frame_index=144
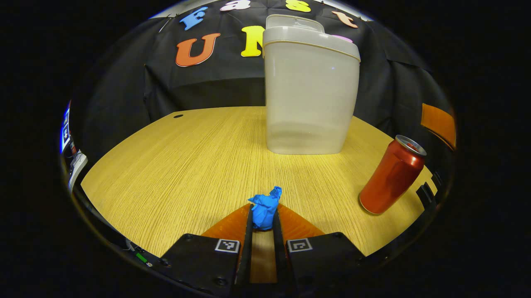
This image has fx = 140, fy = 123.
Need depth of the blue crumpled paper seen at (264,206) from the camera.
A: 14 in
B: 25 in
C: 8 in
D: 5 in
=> D
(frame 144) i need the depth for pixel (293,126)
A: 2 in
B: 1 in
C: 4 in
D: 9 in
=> D
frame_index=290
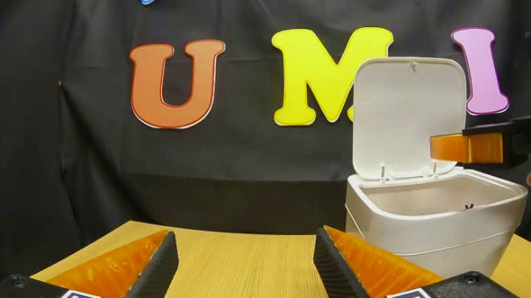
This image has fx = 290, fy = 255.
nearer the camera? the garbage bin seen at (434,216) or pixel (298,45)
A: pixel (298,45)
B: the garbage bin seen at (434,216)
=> B
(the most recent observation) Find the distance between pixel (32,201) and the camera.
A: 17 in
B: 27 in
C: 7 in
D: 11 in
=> B
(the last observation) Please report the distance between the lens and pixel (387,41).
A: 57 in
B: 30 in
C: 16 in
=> B
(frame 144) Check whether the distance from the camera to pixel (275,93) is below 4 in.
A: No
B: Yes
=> A
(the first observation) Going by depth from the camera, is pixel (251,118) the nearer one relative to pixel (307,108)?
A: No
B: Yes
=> A
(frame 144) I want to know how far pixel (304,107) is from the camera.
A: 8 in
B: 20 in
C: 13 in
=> A
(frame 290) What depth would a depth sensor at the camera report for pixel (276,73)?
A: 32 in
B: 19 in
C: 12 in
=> A
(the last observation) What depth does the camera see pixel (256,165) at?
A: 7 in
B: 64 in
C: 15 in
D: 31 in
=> D
